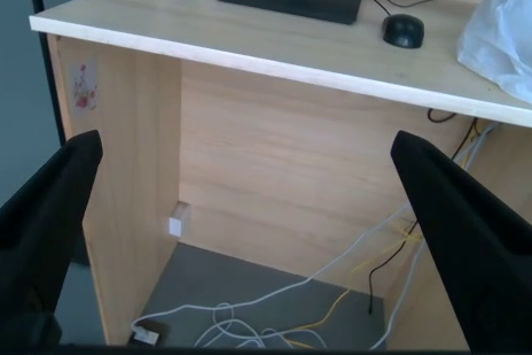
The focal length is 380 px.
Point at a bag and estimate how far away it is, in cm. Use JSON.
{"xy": [524, 40], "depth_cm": 40.5}
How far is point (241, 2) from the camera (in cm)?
60.2
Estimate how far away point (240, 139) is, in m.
1.060
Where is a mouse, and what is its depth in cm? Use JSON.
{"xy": [404, 31], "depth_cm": 50.7}
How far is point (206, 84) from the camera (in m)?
0.988
